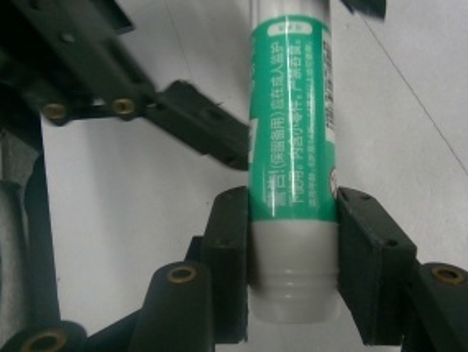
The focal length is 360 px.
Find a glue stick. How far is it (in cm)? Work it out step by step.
Position in the image: (293, 298)
Endpoints: (250, 161), (334, 161)
Apparent size = 334 - 250 = 84 px
Physical size ≈ 1.9 cm
Depth = focal length × physical size / apparent size = 360 × 1.9 / 84 = 8.1 cm
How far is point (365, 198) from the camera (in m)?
0.091
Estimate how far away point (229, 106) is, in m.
0.184
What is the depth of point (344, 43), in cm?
17.2
